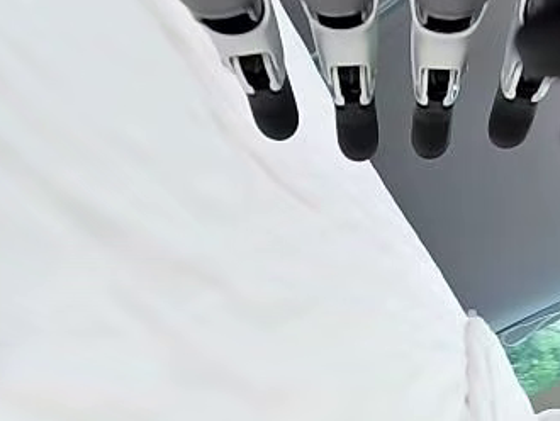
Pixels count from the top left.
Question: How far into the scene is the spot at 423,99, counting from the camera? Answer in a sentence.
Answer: The estimated depth of the spot at 423,99 from the camera is 183 mm.

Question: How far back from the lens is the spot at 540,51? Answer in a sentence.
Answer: The depth at the spot at 540,51 is 57 mm.

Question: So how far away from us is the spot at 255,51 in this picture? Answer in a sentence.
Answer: From the look of it, the spot at 255,51 is 156 mm from the camera.

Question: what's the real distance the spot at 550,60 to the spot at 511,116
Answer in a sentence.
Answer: From the spot at 550,60 to the spot at 511,116 it is 132 mm.

